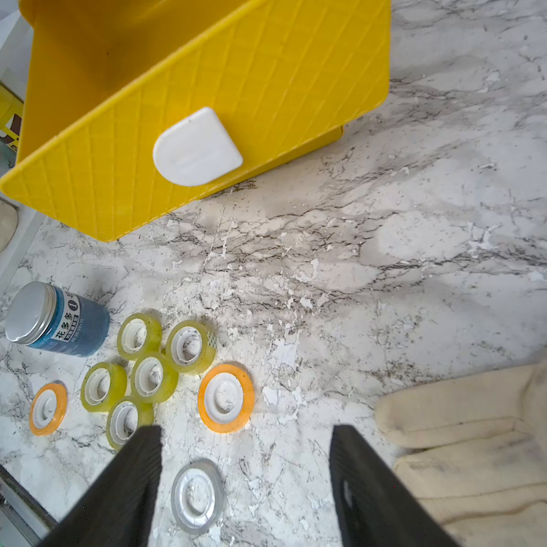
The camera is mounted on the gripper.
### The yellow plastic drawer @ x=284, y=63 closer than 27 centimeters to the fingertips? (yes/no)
yes

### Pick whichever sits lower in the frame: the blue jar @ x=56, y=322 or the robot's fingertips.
the robot's fingertips

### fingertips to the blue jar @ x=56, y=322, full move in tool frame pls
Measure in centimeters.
left 18.8 centimeters, down 9.8 centimeters, forward 19.8 centimeters

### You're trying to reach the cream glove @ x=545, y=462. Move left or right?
right

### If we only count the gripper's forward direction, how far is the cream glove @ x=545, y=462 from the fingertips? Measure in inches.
2.0 inches

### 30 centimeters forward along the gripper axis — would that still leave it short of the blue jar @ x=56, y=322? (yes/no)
no

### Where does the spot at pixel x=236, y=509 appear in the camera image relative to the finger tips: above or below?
below

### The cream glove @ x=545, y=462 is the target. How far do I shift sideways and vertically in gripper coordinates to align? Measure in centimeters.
right 17.9 centimeters, down 8.5 centimeters

